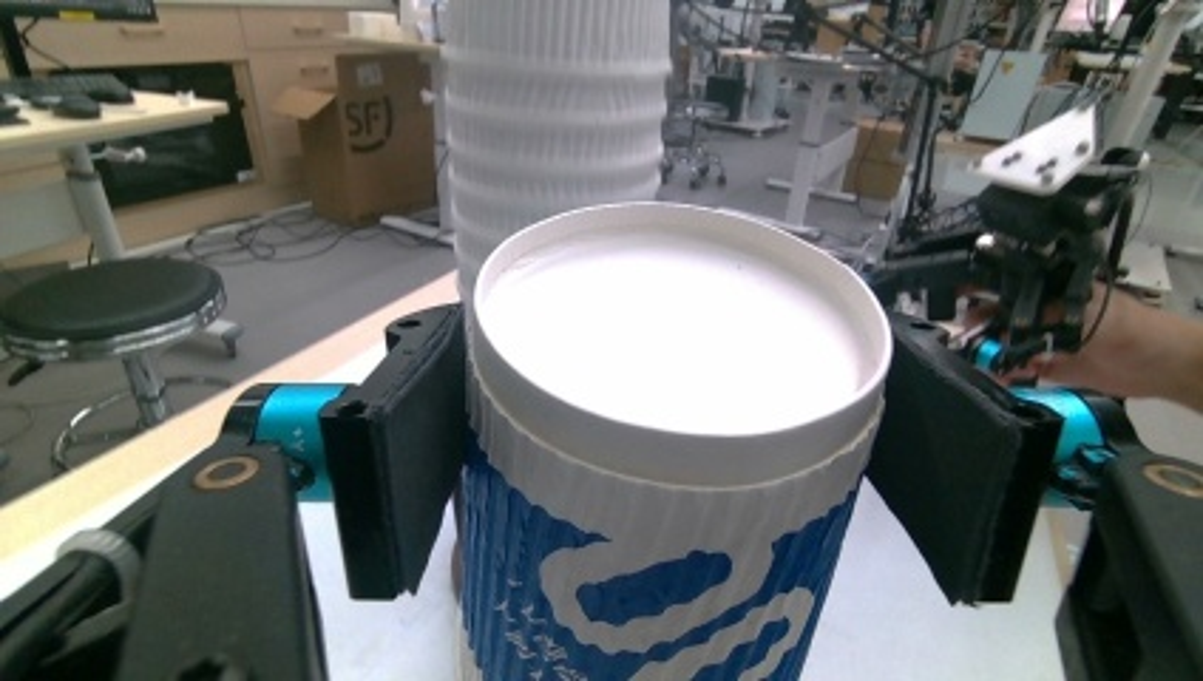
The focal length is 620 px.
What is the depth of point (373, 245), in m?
2.41
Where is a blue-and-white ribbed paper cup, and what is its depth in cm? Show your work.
Location: (679, 339)
Opposite edges: (476, 437), (867, 452)
Size in the image = √((867 - 476)² + (452 - 437)²) = 391 px
Actual size ≈ 5.0 cm
Distance from the camera = focal length · actual size / size in the image = 620 · 5.0 / 391 = 7.9 cm
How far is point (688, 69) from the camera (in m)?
4.45
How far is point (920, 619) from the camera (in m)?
0.32
